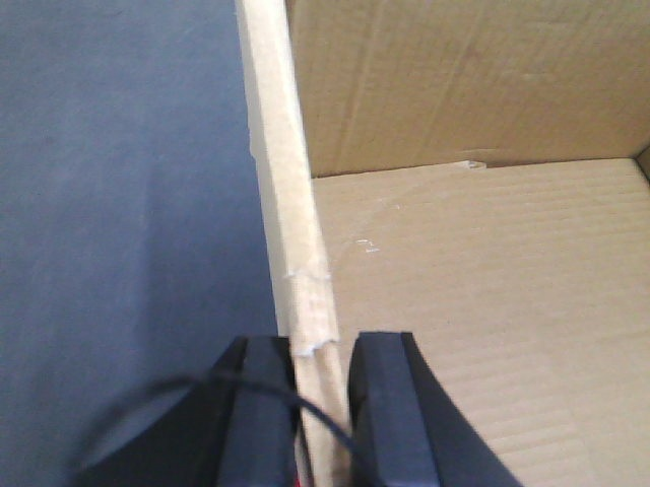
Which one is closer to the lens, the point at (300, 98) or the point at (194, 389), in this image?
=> The point at (194, 389)
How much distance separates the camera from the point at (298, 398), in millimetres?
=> 87 mm
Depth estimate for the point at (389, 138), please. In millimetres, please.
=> 324 mm
